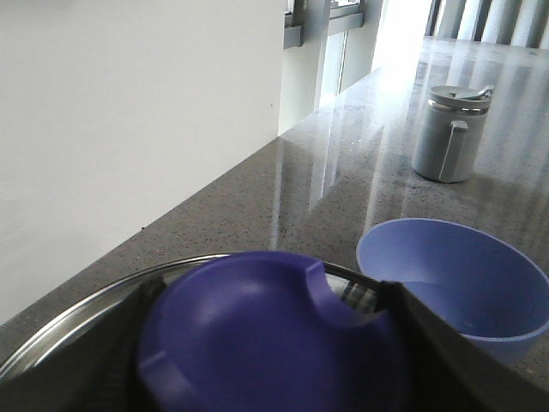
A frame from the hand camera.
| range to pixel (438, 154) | 60.6 cm |
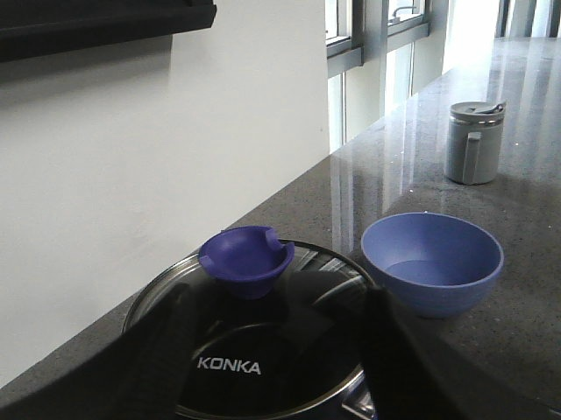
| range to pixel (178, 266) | 33.6 cm |
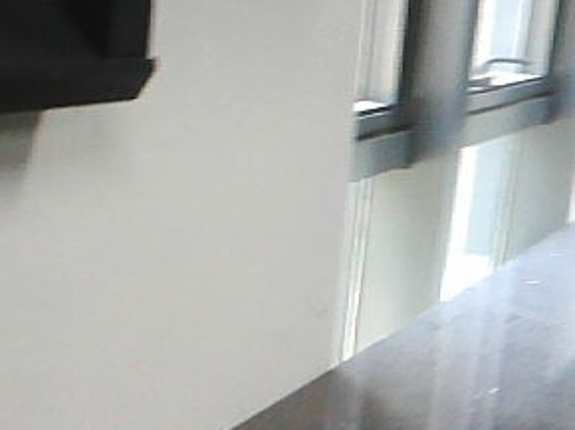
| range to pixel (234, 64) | 66.9 cm |
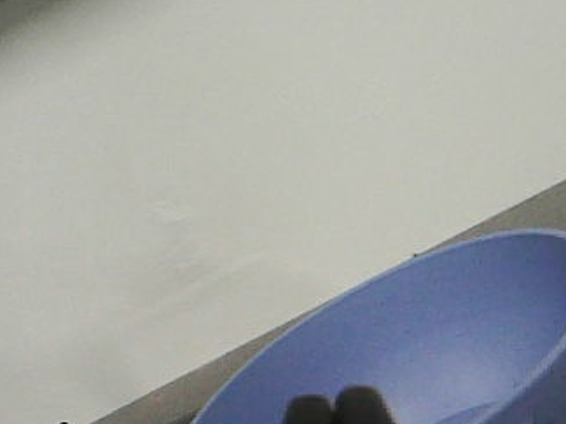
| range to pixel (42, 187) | 59.7 cm |
